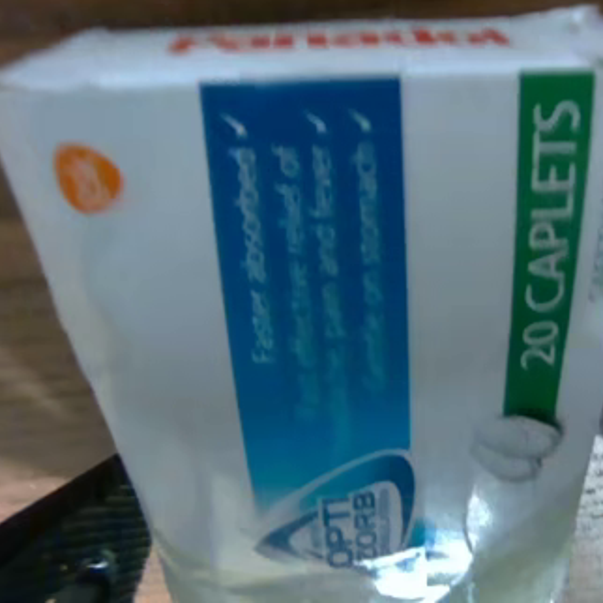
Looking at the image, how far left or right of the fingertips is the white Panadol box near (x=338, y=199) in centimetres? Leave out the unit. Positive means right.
-0.3
